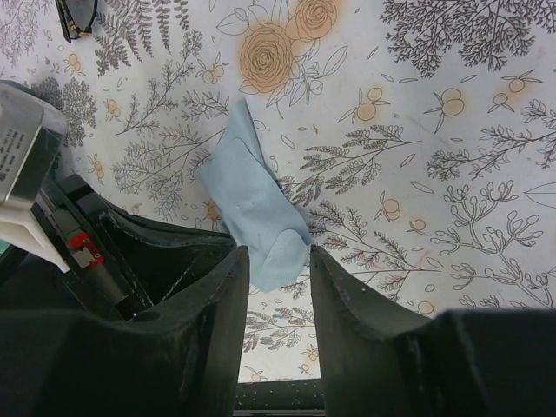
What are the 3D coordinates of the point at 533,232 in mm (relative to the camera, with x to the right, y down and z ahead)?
(138, 11, 184)

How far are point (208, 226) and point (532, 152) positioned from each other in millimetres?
221

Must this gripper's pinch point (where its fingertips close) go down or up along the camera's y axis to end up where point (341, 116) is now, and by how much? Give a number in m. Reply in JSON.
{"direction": "up", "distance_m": 0.079}

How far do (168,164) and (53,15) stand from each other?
177 millimetres

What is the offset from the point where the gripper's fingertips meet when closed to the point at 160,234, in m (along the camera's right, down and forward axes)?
(-0.073, -0.005, 0.059)

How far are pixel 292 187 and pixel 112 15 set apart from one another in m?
0.207

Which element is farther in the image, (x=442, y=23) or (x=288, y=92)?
(x=288, y=92)

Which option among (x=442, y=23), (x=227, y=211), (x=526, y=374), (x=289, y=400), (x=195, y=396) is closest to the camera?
(x=526, y=374)

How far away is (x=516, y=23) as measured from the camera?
168 mm

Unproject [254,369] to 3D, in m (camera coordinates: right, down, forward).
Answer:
(-0.024, 0.136, 0.293)

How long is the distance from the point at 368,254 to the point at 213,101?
0.157 meters

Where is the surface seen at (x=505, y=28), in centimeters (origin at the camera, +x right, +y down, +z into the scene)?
(11.3, -9.3, 17.0)

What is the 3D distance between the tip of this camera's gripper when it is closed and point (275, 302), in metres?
0.129

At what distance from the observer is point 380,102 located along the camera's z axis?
20.3cm

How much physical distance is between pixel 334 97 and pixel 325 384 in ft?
0.547

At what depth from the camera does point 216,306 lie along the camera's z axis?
8.4 centimetres

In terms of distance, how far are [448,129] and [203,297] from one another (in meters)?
0.168

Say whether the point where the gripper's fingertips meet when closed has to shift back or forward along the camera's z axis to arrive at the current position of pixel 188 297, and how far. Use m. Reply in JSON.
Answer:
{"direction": "back", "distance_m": 0.060}

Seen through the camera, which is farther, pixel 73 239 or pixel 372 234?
pixel 372 234

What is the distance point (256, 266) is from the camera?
25.9 cm

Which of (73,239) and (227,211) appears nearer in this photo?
(73,239)

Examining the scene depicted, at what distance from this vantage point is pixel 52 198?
17.2cm

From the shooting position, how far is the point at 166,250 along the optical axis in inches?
8.22

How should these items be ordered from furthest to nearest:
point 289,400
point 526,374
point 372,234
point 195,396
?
point 289,400
point 372,234
point 195,396
point 526,374

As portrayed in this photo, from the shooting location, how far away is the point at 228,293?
9.7 centimetres

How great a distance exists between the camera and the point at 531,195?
0.181 m

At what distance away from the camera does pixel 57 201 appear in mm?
169
